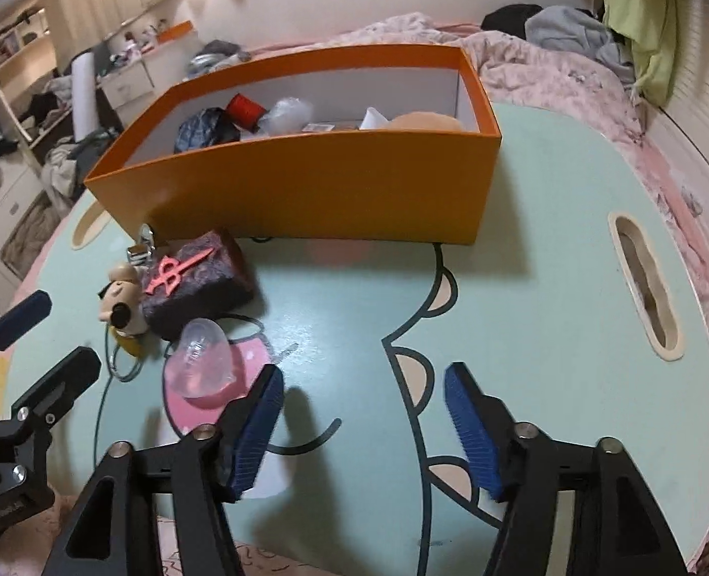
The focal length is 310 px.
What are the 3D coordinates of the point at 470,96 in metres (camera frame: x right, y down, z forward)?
(0.066, -0.111, 0.146)

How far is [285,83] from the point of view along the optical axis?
0.196m

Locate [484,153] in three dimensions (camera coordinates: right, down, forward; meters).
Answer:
(0.049, -0.051, 0.102)

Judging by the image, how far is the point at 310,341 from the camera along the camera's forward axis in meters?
0.139

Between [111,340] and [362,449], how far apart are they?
168mm

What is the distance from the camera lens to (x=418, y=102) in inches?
7.76

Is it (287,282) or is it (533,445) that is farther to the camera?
(287,282)

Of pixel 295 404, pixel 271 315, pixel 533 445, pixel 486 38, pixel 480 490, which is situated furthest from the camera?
pixel 486 38

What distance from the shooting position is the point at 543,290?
135 millimetres

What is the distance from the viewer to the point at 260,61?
0.182 meters

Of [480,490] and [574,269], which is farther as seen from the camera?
[574,269]

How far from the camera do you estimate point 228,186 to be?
13.6cm

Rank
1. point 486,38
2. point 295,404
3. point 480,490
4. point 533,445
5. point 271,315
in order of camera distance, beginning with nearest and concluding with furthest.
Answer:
point 533,445 → point 480,490 → point 295,404 → point 271,315 → point 486,38

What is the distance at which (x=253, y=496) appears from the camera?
0.105 metres

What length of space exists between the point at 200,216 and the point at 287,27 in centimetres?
147.6

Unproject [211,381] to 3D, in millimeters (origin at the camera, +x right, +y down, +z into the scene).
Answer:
(-66, 43, 128)

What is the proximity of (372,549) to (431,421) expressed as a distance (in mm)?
59

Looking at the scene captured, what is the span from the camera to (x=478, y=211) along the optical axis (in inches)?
5.14

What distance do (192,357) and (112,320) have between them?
0.167ft

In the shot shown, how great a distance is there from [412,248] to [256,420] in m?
0.111

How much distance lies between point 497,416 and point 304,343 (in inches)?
3.51

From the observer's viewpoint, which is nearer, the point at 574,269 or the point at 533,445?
the point at 533,445

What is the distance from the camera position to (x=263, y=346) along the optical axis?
14.1cm
